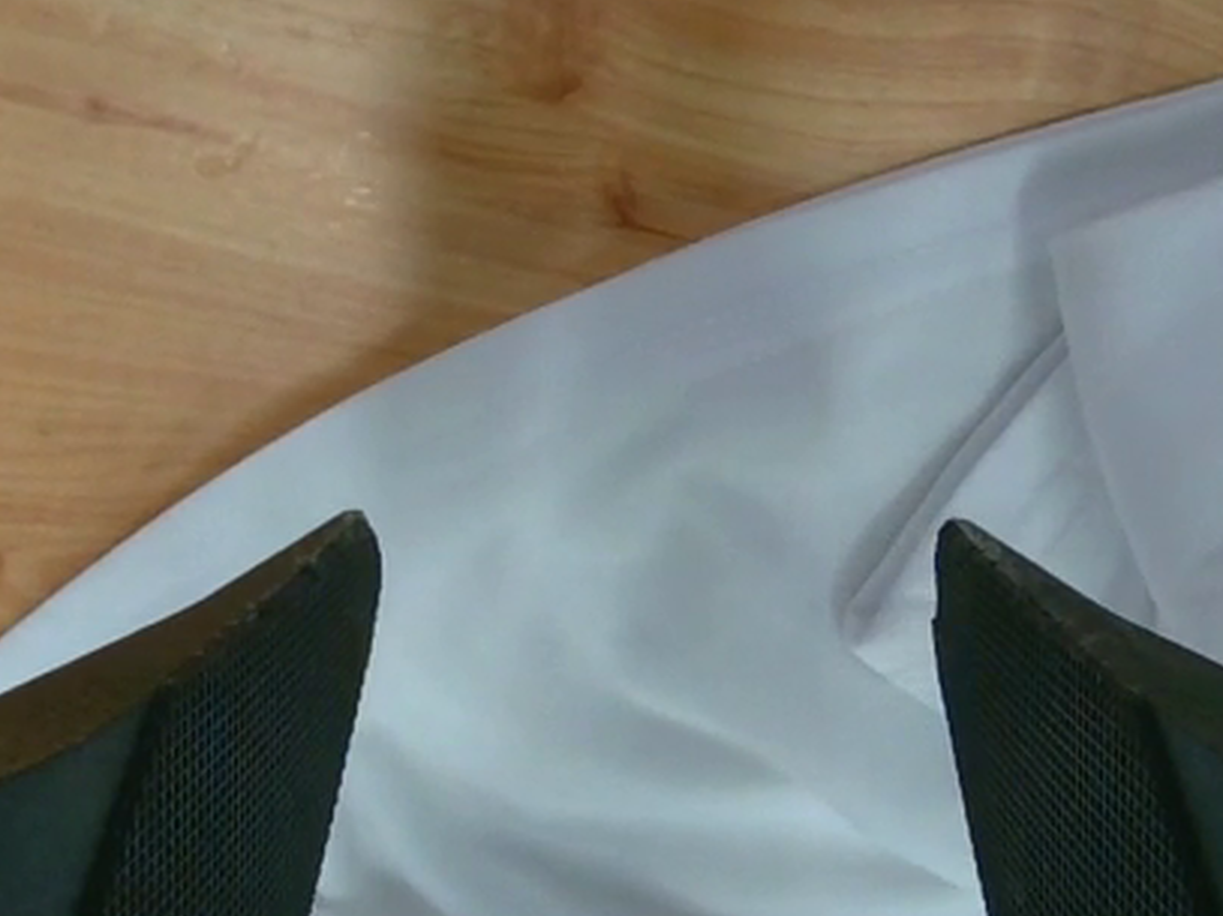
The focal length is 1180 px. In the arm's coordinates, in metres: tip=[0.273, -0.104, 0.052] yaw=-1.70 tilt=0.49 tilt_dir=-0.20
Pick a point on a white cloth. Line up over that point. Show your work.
White cloth: pixel (650, 851)
Where the gripper would land: (644, 421)
Offset right in the image: about 0.001 m
Offset up in the image: about -0.089 m
Image right, in the arm's axes = (cos(yaw), sin(yaw)) = (cos(-1.70), sin(-1.70)) = (-0.129, -0.992)
Image up, in the arm's axes = (-sin(yaw), cos(yaw)) = (0.992, -0.129)
Move = offset right * image right + offset up * image up = 0.001 * (-0.129, -0.992) + (-0.089) * (0.992, -0.129) = (-0.088, 0.010) m
Goal = tip + move = (0.273, -0.104) + (-0.088, 0.010) = (0.185, -0.094) m
Distance to move = sqrt((-0.088)^2 + 0.010^2) = 0.089 m
Lined up before moving (within 0.02 m)? 0.089 >= 0.02, so no
